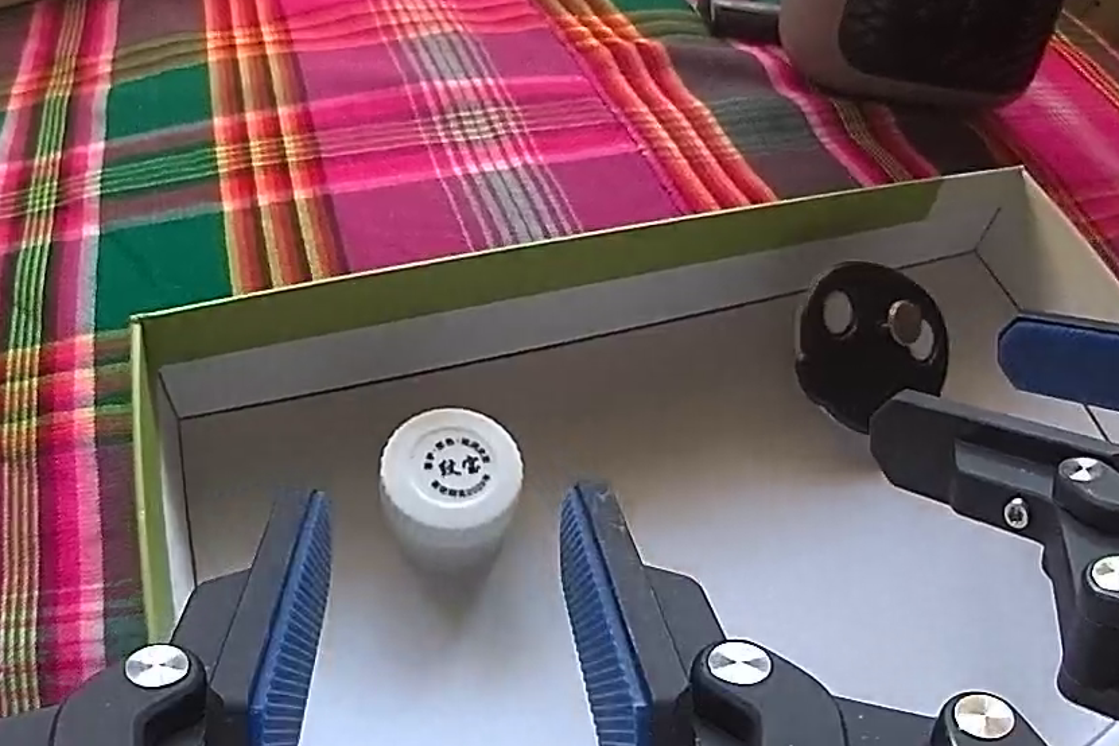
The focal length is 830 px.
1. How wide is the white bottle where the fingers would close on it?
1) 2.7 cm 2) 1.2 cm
1
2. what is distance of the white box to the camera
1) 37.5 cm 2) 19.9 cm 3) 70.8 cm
2
